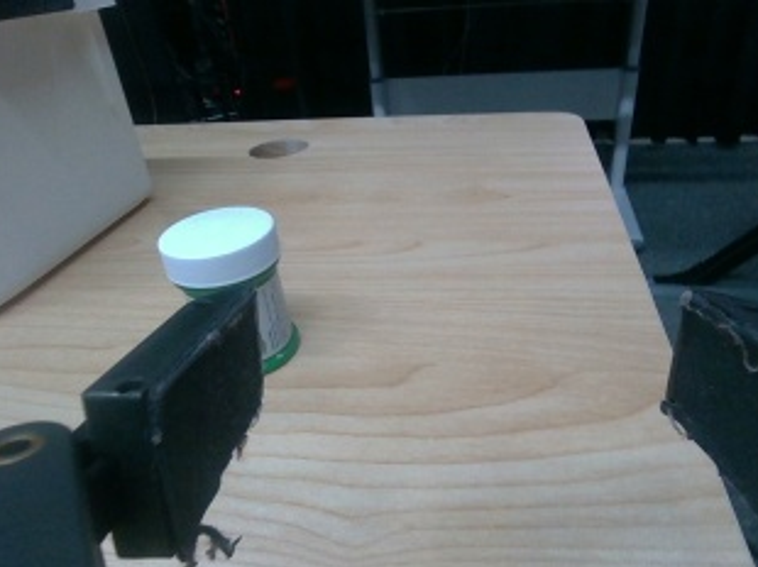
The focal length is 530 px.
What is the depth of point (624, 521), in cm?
14.5
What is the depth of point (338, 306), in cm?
24.2
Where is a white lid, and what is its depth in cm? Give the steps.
Pixel: (221, 245)
Opposite edges: (161, 259), (274, 237)
Size in the image = sqrt((274 - 161)^2 + (259 - 237)^2) = 115 px
Physical size: about 3.8 cm
Distance from the camera = focal length * physical size / size in the image = 530 * 3.8 / 115 = 17.5 cm
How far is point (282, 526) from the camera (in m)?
0.150
